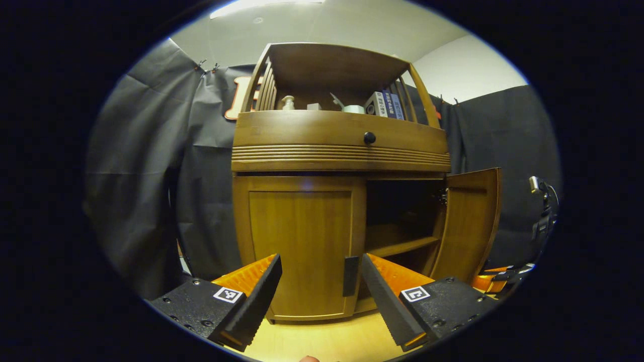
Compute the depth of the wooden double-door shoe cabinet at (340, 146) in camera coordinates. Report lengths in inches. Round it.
12 inches
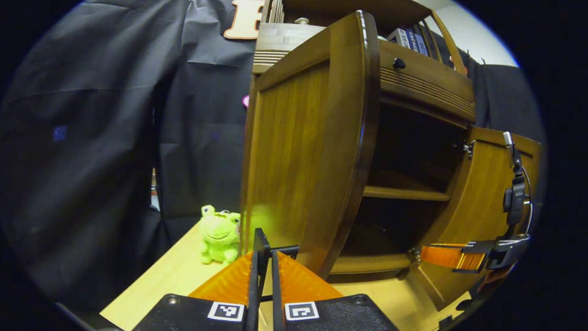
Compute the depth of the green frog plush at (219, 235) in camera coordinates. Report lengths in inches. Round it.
19 inches
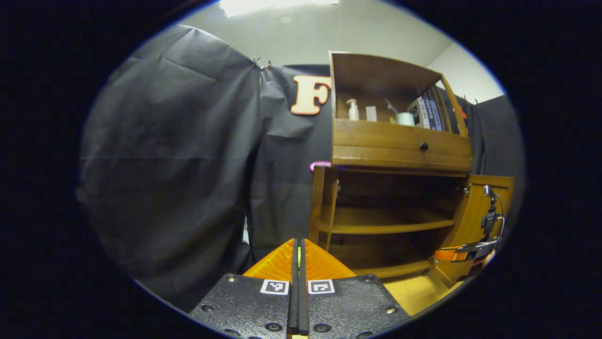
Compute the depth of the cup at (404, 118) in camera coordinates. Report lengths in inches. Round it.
18 inches
